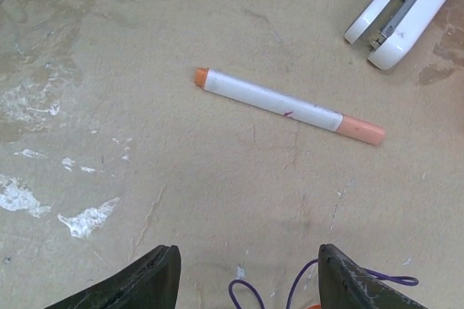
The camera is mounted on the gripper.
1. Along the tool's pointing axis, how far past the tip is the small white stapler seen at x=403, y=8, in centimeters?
It's 17.2 centimeters.
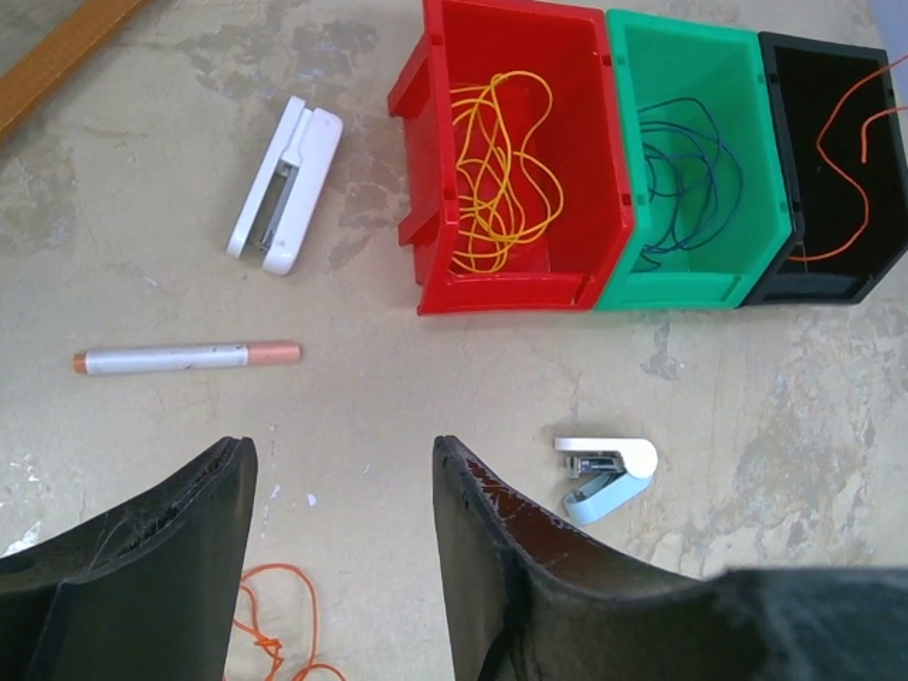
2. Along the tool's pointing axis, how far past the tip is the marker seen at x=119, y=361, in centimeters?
It's 13.6 centimeters.
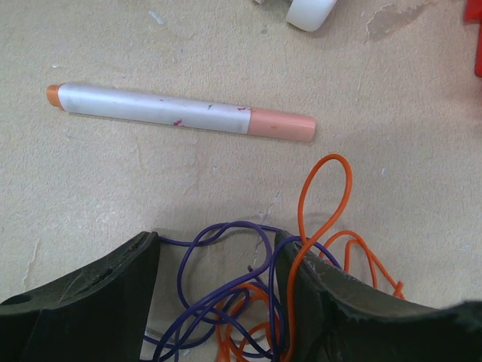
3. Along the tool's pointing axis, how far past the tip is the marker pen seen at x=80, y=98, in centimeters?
It's 4.4 centimeters.
